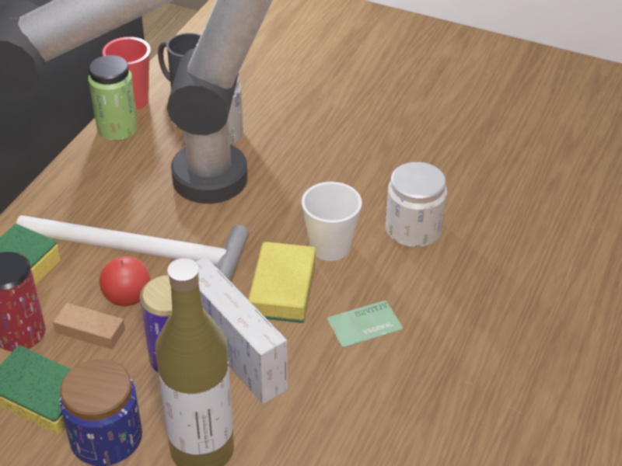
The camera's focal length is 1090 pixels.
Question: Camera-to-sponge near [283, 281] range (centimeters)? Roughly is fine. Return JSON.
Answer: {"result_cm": 144}

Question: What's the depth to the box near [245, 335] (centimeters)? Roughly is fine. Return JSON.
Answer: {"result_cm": 129}

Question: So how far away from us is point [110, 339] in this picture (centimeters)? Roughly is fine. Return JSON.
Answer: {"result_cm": 138}

